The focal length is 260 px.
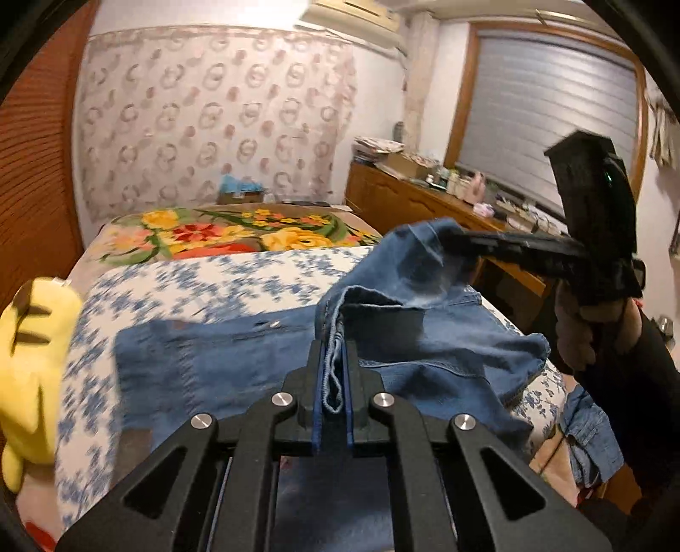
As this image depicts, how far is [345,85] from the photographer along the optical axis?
1.68 metres

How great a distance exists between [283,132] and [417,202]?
1118mm

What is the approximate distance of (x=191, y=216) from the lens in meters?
1.10

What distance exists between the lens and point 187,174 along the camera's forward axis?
156.8 cm

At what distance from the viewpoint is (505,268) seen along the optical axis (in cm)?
115.1

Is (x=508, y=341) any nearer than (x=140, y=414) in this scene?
No

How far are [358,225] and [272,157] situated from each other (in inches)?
38.22

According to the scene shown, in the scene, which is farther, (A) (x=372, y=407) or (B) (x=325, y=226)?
(B) (x=325, y=226)

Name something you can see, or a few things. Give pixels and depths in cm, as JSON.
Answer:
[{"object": "bed", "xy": [204, 280], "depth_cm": 33.6}]

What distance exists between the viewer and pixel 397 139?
2021 mm

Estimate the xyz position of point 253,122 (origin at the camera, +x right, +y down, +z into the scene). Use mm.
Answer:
(-588, -1191, 1590)

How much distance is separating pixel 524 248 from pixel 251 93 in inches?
78.78

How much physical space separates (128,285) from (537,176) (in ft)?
6.45

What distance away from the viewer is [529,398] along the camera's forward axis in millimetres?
256

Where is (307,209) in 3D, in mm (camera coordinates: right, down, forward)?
(-149, -442, 1484)

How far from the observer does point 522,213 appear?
1.28 m

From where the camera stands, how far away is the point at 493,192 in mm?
1402

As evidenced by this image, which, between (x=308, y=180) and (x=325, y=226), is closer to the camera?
(x=325, y=226)
